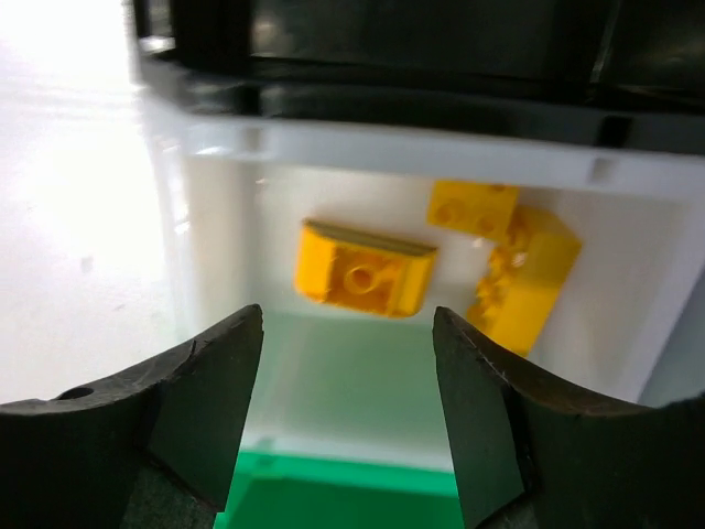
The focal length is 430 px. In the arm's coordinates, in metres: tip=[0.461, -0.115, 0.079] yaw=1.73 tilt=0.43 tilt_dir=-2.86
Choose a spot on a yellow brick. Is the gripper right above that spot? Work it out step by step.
Yellow brick: at (350, 269)
Going straight down, the gripper lands at: (355, 265)
Gap right in the image ≈ -0.001 m
Gap up in the image ≈ -0.002 m
Image right, in the arm's axes = (cos(yaw), sin(yaw)) = (cos(1.73), sin(1.73)) = (-0.159, 0.987)
Image up, in the arm's axes = (-sin(yaw), cos(yaw)) = (-0.987, -0.159)
Move = gap right · image right + gap up · image up = -0.001 · (-0.159, 0.987) + (-0.002) · (-0.987, -0.159) = (0.002, -0.001) m
Goal = tip + move = (0.461, -0.115) + (0.002, -0.001) = (0.463, -0.116) m
Distance to move = √(0.002² + (-0.001)²) = 0.002 m
Lined up (within 0.02 m)? 0.002 < 0.02, so yes
